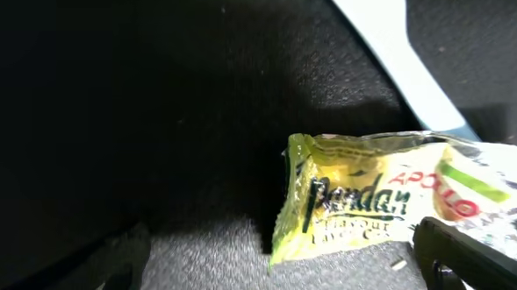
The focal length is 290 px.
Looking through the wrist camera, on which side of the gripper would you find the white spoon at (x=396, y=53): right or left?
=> Right
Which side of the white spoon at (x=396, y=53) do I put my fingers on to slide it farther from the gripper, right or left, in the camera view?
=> Left
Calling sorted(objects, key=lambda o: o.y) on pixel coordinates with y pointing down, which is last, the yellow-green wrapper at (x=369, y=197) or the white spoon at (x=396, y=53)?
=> The yellow-green wrapper
